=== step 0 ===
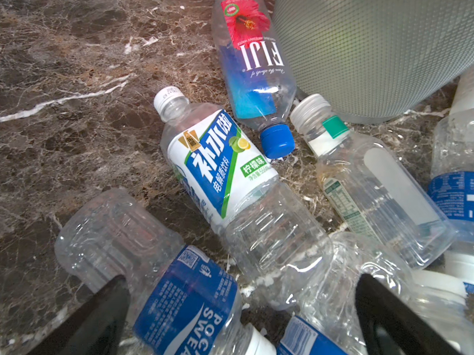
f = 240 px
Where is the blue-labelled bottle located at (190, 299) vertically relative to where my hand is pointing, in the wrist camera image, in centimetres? down: 5.6 cm
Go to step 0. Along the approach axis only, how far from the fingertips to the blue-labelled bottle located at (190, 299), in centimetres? 3.3 cm
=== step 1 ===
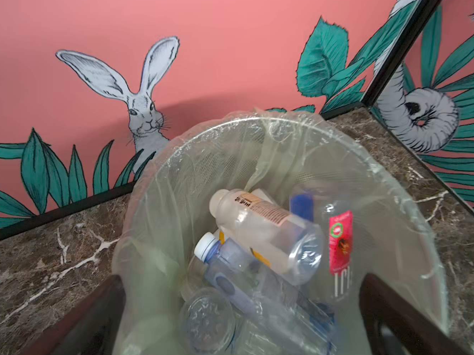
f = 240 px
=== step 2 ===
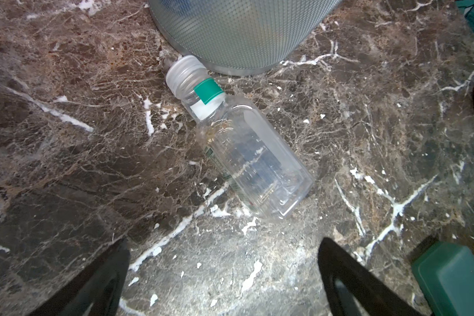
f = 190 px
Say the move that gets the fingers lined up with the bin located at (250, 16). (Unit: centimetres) right: 2.6 cm / up: 10.0 cm
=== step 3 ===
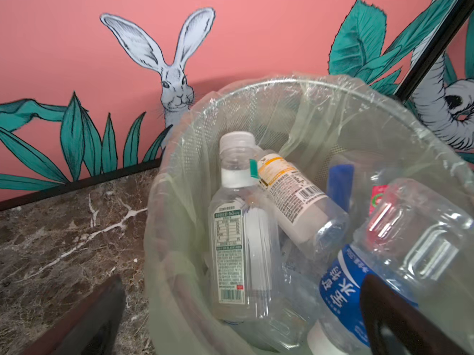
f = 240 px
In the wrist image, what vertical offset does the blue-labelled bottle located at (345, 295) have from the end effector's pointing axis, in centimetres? down: 9.1 cm
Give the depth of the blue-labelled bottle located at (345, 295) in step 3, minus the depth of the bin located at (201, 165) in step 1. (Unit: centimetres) -9.2 cm
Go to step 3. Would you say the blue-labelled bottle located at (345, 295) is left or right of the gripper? right
